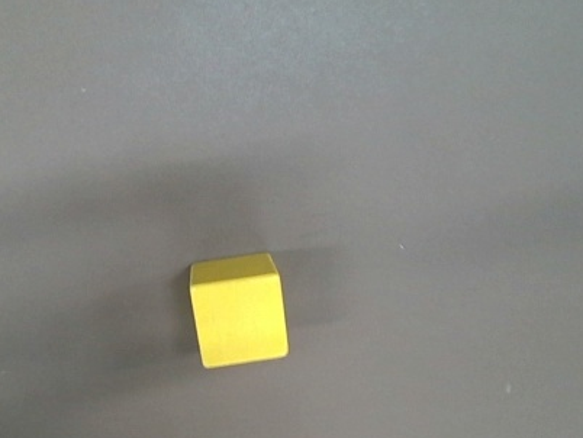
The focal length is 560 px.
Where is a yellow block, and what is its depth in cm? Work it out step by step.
Pixel: (238, 302)
Edge pixels: (231, 258), (247, 362)
Size in the image = √((247 − 231)² + (362 − 258)²) = 105 px
Actual size ≈ 6.1 cm
Distance from the camera = focal length × actual size ÷ size in the image = 560 × 6.1 ÷ 105 = 32.5 cm
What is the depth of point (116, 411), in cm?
37.1
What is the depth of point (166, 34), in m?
0.30
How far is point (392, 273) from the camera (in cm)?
34.7
